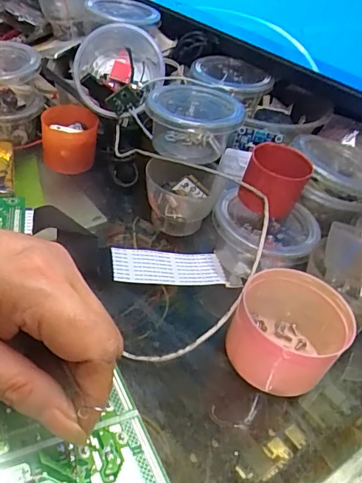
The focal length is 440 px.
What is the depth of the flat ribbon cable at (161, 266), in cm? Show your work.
Edges: (112, 264), (223, 272)
Physical span ≈ 8.6 cm
Span in the image = √((223 − 112)² + (272 − 264)²) = 111 px
Depth = focal length × physical span / span in the image = 440 × 8.6 / 111 = 34.1 cm
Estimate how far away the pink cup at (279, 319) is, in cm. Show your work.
Edges: (327, 283), (243, 379)
Physical span ≈ 8.0 cm
Span in the image = √((327 − 243)² + (379 − 283)²) = 128 px
Depth = focal length × physical span / span in the image = 440 × 8.0 / 128 = 27.5 cm
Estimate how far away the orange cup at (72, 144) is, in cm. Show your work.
Edges: (69, 104), (69, 175)
Physical span ≈ 6.6 cm
Span in the image = 175 − 104 = 71 px
Depth = focal length × physical span / span in the image = 440 × 6.6 / 71 = 40.9 cm
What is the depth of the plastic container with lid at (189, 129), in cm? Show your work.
Edges: (144, 110), (245, 110)
Physical span ≈ 8.6 cm
Span in the image = 245 − 144 = 101 px
Depth = focal length × physical span / span in the image = 440 × 8.6 / 101 = 37.5 cm
